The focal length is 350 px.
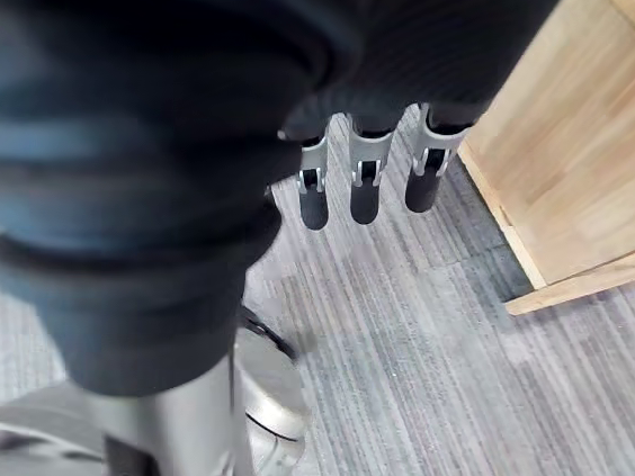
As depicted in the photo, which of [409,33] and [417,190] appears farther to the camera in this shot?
[417,190]

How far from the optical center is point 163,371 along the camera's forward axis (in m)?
0.058

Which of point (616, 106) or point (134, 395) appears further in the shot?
point (616, 106)

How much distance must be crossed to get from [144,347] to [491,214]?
71.3 centimetres

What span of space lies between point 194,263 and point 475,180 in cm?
65.9

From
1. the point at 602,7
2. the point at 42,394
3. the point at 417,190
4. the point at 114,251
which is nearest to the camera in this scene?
the point at 114,251

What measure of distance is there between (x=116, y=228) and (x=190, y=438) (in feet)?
0.146

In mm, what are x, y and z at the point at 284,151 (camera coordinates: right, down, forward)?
(-6, -15, 62)

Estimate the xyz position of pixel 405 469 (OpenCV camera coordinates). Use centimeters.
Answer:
(14.0, 36.8, 55.0)

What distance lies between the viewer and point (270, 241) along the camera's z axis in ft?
0.209

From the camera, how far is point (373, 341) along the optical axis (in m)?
0.607

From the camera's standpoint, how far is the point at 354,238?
669 mm

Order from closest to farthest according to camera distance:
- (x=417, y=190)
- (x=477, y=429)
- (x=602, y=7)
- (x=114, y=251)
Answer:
(x=114, y=251) → (x=417, y=190) → (x=602, y=7) → (x=477, y=429)

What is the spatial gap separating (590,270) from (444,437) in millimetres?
325

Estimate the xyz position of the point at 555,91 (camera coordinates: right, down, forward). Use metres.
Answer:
(0.274, -0.168, 0.438)

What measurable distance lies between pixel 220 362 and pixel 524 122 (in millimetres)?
549

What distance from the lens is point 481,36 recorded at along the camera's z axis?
69 mm

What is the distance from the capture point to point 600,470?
0.538 meters

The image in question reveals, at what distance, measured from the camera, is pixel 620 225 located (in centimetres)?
40.4

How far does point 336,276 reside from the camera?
64.6 centimetres

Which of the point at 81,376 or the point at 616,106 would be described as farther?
the point at 616,106

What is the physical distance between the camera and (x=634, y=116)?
0.361 meters

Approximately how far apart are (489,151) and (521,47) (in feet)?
1.871
